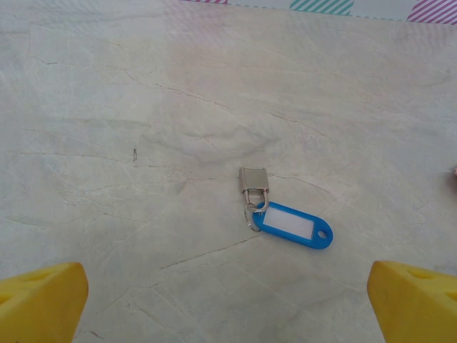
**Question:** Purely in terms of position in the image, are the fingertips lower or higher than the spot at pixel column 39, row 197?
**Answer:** Lower

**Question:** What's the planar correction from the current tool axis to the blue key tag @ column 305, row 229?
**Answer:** 0.05 m to the right and 0.03 m down

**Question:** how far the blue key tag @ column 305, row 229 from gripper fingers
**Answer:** About 0.09 m

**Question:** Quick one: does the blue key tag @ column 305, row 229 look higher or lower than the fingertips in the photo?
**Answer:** Higher

